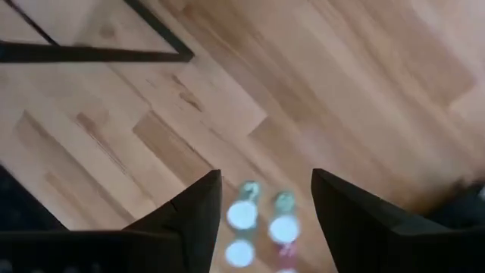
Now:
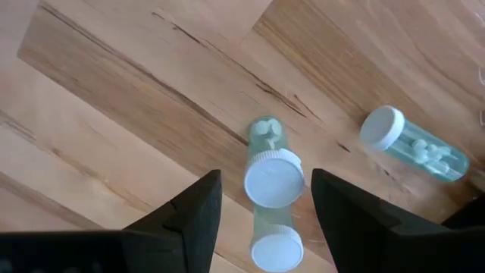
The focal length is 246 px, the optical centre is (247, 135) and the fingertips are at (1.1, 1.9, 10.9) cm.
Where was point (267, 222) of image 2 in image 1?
[235, 236]
